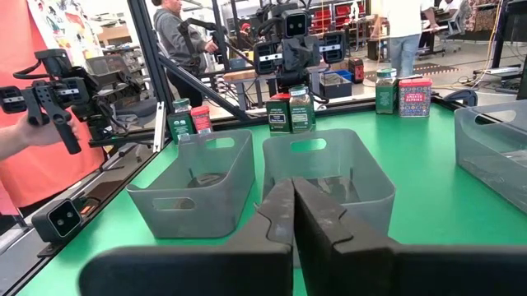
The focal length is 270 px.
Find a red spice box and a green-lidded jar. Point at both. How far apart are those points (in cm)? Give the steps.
Red spice box: pixel (414, 87), depth ~ 61.8 cm
Green-lidded jar: pixel (387, 80), depth ~ 66.2 cm
Offset across the image ~ 5.1 cm
Depth offset = 66.2 - 61.8 = 4.4 cm
Total distance = sqrt(offset across the image**2 + depth offset**2) = sqrt(5.1**2 + 4.4**2) = 6.7 cm
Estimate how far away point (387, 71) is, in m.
0.665
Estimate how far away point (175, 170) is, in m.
0.469
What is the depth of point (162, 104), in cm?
73.6
